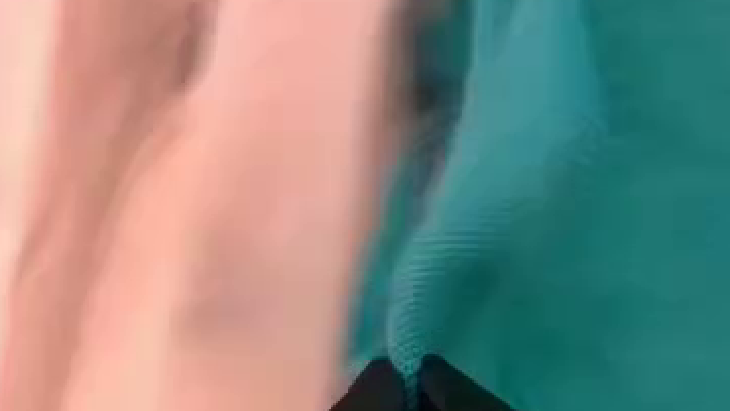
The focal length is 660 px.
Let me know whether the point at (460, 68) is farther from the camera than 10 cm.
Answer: Yes
